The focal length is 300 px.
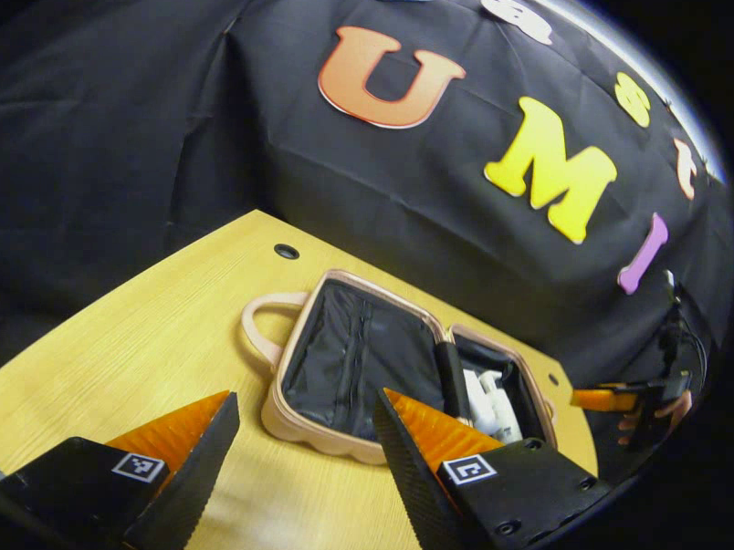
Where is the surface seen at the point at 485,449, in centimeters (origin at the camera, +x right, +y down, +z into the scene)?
(4.9, 7.4, 8.5)

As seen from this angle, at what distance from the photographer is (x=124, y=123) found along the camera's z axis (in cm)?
33.1

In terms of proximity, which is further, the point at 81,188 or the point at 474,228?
the point at 474,228

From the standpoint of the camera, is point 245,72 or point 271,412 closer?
point 271,412

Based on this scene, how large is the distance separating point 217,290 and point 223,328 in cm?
7.4

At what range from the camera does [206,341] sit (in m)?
0.271

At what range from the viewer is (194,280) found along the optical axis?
1.105ft

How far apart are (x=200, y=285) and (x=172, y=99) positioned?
460 millimetres

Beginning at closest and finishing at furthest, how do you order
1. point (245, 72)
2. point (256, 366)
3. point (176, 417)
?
point (176, 417)
point (256, 366)
point (245, 72)

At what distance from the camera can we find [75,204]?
33.1 cm

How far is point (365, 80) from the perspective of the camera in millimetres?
473

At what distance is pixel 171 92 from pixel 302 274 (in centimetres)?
51.4

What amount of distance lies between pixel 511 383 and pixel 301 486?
0.453 m

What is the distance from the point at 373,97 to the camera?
492 millimetres

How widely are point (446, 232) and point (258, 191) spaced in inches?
17.22

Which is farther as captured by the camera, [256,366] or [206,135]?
[206,135]

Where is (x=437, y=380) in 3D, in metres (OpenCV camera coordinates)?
(0.097, 0.154, 0.347)

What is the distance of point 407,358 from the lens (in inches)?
14.07

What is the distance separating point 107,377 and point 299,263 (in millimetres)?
389

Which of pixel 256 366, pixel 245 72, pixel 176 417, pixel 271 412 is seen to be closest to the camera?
pixel 176 417

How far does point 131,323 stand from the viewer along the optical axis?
0.743 feet

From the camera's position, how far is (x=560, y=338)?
2.543ft

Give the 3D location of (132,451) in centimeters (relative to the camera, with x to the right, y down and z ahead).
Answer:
(-7.6, 7.2, 5.6)
